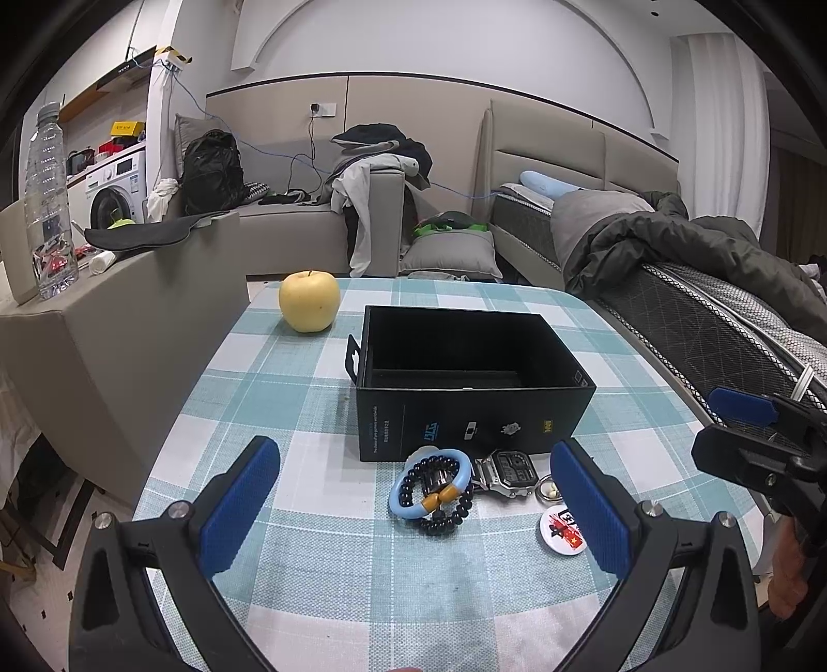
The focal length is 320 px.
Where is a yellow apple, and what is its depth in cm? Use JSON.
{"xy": [308, 295], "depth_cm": 33.3}
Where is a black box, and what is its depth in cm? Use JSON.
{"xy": [512, 379], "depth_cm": 32.3}
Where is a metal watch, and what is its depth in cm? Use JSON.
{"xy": [506, 472], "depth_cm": 20.8}
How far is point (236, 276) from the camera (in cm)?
44.6
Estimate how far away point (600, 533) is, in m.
0.065
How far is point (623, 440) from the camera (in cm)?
25.5
